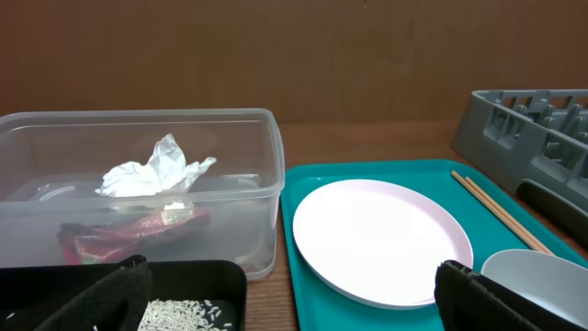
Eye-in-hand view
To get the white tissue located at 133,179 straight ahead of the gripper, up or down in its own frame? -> Down
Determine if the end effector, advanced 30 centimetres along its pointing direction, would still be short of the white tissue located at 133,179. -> No
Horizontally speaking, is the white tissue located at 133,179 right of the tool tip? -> No
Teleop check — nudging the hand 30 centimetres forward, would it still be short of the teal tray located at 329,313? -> No
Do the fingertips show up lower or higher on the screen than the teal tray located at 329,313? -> Higher
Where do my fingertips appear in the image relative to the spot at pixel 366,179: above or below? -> Below
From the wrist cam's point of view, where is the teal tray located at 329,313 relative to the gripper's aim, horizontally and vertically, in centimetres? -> Right: 3.1 centimetres, then down: 16.0 centimetres
